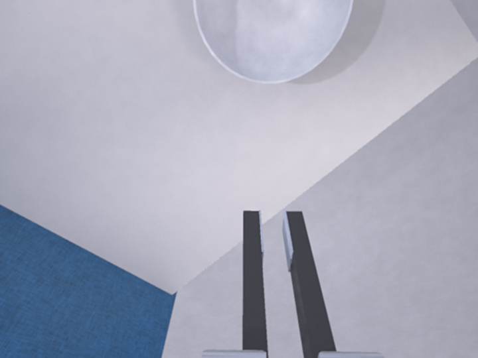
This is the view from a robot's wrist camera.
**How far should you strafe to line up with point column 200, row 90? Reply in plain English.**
Laterally, point column 200, row 90 lies away from the gripper tips by 0.079m to the left.

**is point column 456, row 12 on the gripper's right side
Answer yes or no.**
Yes

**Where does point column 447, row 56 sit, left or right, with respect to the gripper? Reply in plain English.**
In this image, point column 447, row 56 sits on the gripper's right.

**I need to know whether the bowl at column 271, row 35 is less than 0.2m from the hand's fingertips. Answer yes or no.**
No

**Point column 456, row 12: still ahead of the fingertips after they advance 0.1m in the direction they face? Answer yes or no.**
Yes

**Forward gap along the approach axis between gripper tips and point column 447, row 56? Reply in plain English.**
The along-axis distance from the fingertips to point column 447, row 56 works out to 0.340m.

